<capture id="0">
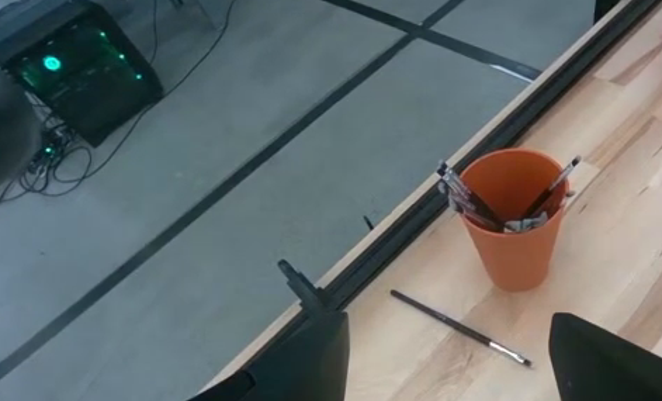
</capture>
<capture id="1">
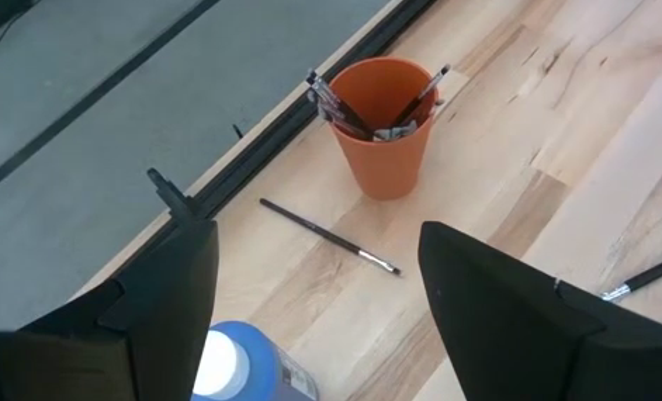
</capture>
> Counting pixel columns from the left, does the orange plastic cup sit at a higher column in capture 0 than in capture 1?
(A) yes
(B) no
A
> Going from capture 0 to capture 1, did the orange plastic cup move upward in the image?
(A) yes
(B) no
A
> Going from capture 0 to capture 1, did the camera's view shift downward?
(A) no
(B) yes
B
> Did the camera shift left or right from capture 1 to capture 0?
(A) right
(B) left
B
